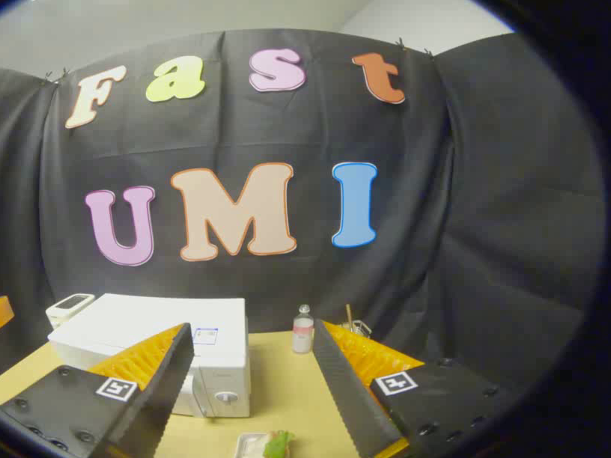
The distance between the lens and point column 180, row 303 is 50.9 cm.
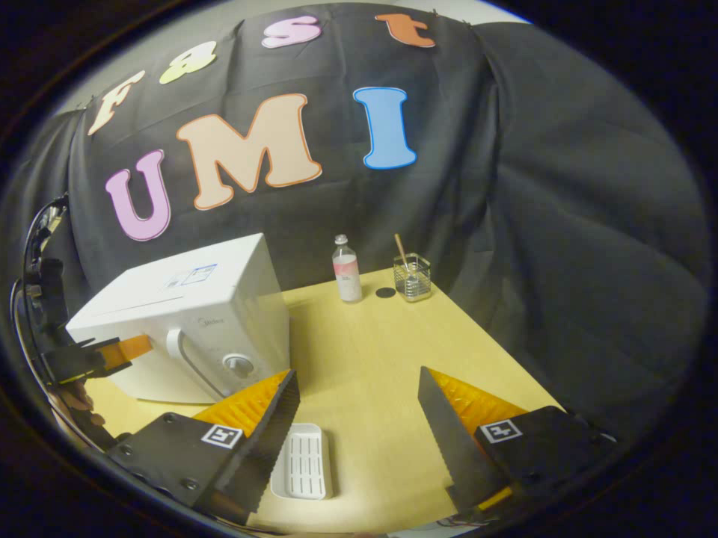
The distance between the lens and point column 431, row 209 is 68.2 cm.
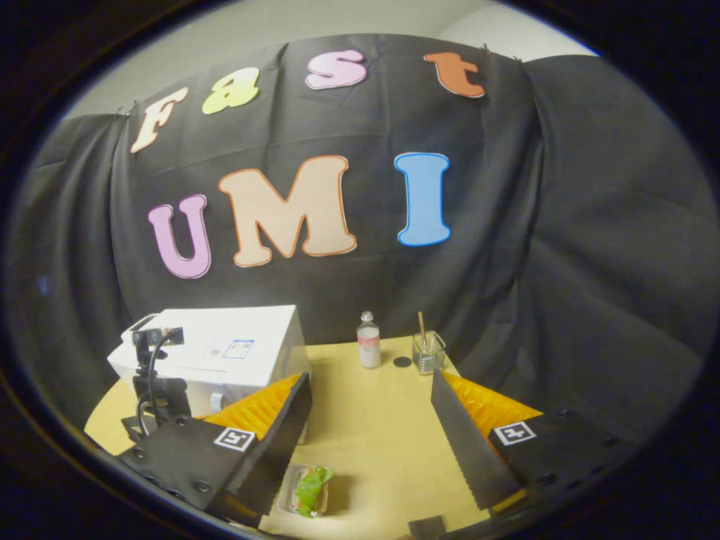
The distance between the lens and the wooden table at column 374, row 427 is 41.8 cm.
